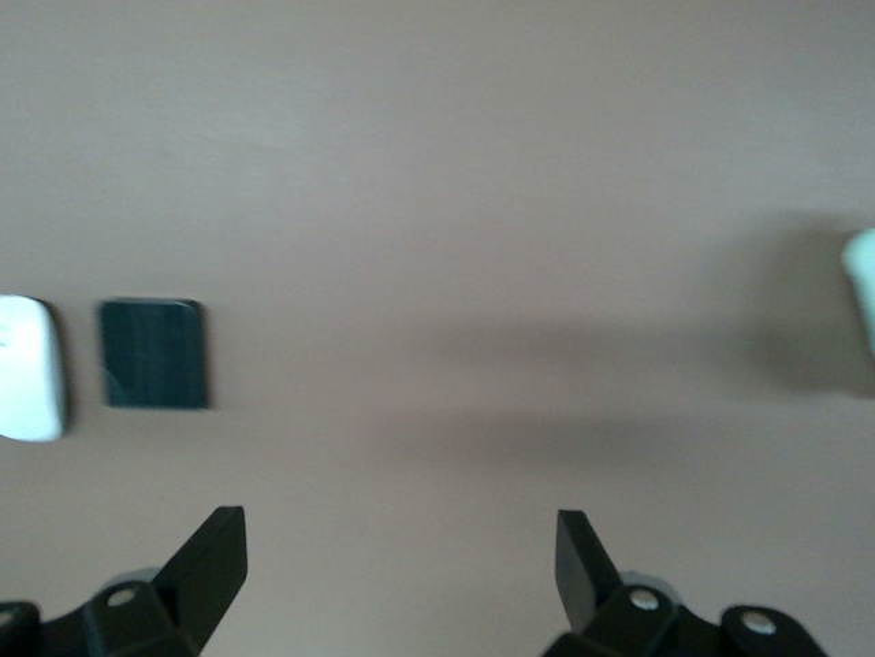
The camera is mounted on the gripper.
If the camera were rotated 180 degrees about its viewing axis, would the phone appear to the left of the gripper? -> no
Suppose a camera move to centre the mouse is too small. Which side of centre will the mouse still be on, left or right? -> left
